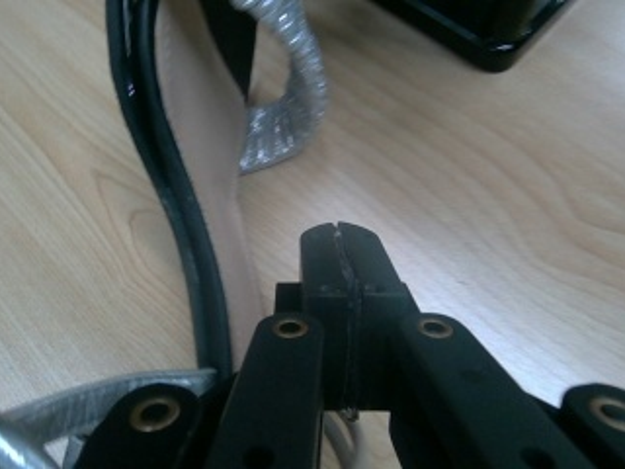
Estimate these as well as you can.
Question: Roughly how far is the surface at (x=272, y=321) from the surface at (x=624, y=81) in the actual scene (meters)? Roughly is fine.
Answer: about 0.21 meters

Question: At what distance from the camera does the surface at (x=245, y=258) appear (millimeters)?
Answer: about 178 millimeters

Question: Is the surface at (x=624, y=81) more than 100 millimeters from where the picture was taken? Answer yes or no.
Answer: yes

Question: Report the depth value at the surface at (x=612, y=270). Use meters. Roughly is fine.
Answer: about 0.17 meters

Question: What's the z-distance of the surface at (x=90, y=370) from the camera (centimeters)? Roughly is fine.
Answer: about 17 centimeters

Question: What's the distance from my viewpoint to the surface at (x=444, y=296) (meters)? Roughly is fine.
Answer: about 0.17 meters

